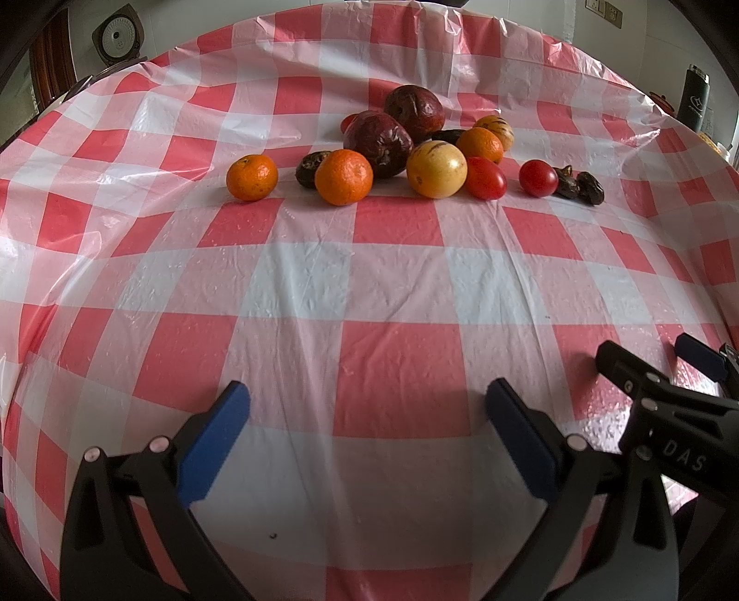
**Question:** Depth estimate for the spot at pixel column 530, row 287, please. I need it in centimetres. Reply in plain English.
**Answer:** The distance between the lens and the spot at pixel column 530, row 287 is 15.0 centimeters.

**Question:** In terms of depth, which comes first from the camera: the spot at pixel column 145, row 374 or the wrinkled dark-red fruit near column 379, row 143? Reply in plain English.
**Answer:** Of the two, the spot at pixel column 145, row 374 and the wrinkled dark-red fruit near column 379, row 143, the one nearest the camera is the spot at pixel column 145, row 374.

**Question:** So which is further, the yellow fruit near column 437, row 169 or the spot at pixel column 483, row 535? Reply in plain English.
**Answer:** From the camera's viewpoint, the farther of the yellow fruit near column 437, row 169 and the spot at pixel column 483, row 535 is the yellow fruit near column 437, row 169.

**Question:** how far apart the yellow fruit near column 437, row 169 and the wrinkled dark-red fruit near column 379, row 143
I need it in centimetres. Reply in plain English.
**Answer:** The yellow fruit near column 437, row 169 and the wrinkled dark-red fruit near column 379, row 143 are 4.9 centimeters apart.

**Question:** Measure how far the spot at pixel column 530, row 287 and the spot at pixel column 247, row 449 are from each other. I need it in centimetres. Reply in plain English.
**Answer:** The distance from the spot at pixel column 530, row 287 to the spot at pixel column 247, row 449 is 17.1 centimeters.

